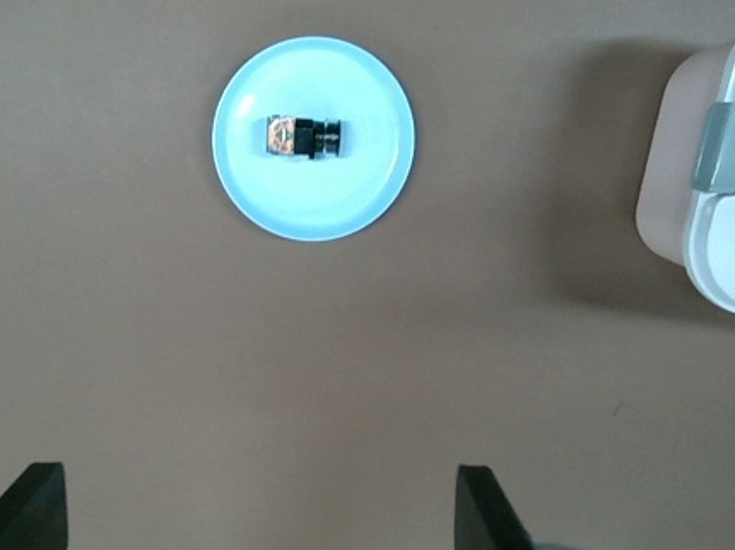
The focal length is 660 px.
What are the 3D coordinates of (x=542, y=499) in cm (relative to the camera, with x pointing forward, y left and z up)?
(72.2, -18.2, -23.5)

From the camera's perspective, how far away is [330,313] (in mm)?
657

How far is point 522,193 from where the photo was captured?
65.0cm

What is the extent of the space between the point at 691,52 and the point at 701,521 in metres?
0.48

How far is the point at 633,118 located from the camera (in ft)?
2.12

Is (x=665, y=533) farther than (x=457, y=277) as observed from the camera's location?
Yes

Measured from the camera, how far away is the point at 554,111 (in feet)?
2.09

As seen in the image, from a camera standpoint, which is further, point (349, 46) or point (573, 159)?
point (573, 159)

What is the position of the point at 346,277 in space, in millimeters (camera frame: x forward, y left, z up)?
(651, 22, -2)

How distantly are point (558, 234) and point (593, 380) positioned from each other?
156 millimetres

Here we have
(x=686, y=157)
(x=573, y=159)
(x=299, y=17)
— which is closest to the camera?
(x=686, y=157)

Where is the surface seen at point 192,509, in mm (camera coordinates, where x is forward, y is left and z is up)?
(688, 184, -247)

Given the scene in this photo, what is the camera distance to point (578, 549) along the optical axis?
739 millimetres

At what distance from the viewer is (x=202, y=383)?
2.165 ft

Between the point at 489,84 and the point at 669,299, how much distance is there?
0.920 ft

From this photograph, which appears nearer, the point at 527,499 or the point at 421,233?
the point at 421,233

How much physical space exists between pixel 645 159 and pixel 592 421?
26.8 cm

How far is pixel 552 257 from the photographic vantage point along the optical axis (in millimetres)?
666

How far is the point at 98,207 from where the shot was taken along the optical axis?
613 millimetres

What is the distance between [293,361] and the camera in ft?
2.18

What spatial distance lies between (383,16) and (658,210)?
0.982 feet

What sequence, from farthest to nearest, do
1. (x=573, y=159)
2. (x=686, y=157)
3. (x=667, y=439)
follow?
(x=667, y=439), (x=573, y=159), (x=686, y=157)

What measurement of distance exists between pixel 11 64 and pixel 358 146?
0.33 metres
